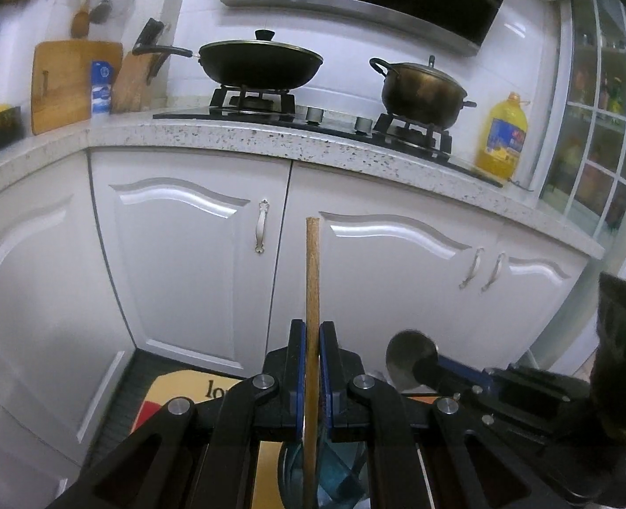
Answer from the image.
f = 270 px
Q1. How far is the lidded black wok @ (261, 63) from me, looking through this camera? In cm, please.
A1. 48.7 centimetres

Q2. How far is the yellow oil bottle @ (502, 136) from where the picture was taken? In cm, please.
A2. 73.0 centimetres

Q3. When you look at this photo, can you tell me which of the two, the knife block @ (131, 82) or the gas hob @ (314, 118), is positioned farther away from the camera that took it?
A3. The knife block

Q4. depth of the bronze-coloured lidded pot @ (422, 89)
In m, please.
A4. 0.536 metres

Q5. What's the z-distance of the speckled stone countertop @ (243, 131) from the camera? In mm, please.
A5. 382 millimetres

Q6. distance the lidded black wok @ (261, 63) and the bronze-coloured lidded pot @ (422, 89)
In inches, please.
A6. 15.1 inches

